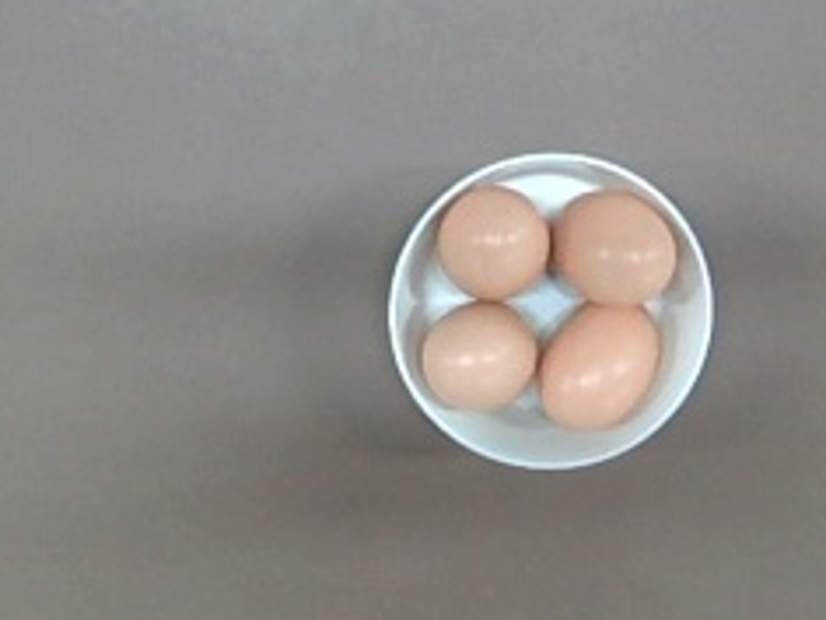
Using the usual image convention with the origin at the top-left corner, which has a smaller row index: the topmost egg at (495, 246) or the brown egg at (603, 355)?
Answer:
the topmost egg
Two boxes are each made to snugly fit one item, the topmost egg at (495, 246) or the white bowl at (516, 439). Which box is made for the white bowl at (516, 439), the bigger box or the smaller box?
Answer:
the bigger box
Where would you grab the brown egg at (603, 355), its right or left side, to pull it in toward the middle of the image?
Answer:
left
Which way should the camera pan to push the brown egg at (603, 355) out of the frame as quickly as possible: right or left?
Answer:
left
